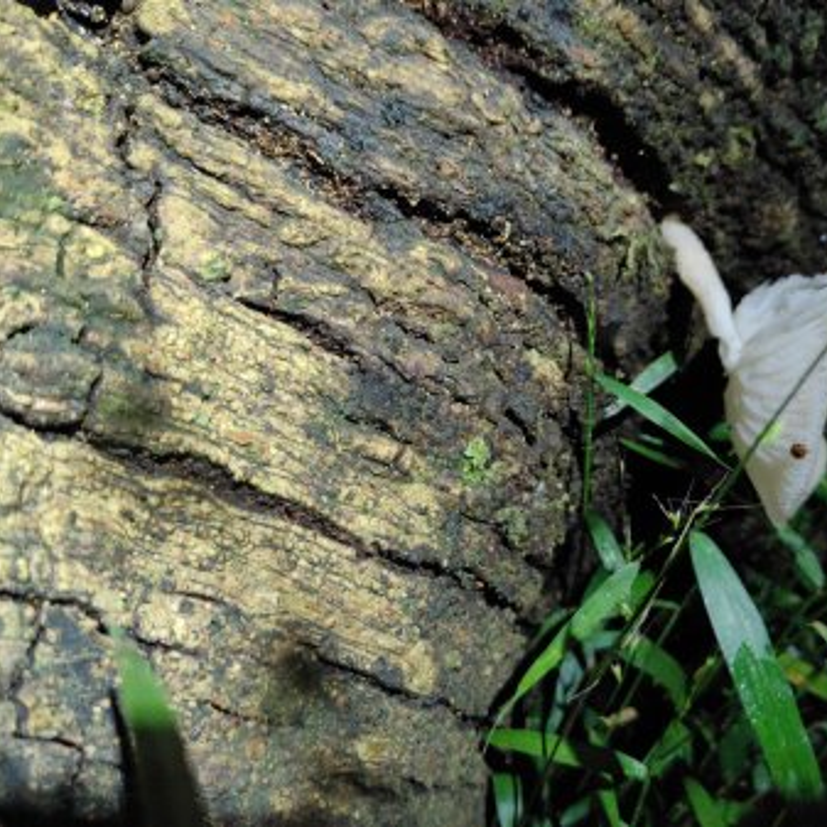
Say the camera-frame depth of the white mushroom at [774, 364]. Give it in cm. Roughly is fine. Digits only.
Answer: 37
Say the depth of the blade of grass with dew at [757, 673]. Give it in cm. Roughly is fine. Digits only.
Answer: 33
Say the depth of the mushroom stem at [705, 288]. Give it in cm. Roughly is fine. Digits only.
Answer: 37
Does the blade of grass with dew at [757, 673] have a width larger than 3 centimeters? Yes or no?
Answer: No
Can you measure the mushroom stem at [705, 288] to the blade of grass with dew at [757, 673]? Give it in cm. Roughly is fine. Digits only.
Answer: 10
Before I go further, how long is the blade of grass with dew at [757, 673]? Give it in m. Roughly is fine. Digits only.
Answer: 0.07
